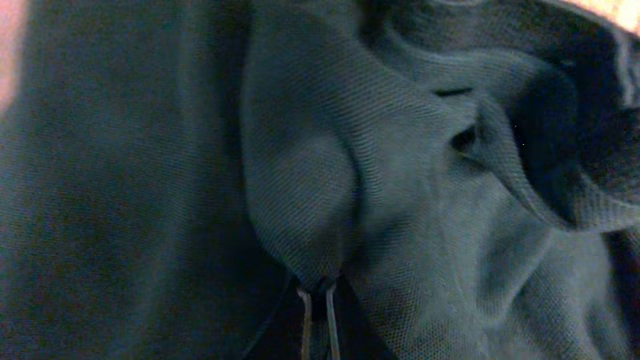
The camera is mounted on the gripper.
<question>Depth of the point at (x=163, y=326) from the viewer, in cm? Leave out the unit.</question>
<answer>10.3</answer>
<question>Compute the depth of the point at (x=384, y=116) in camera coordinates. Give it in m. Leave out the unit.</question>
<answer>0.081</answer>
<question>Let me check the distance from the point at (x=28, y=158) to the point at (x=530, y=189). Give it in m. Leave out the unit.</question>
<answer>0.158</answer>
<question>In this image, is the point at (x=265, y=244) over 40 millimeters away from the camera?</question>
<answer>Yes.</answer>
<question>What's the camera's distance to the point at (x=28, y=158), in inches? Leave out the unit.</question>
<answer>4.5</answer>
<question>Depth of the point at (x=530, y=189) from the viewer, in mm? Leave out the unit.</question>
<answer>77</answer>
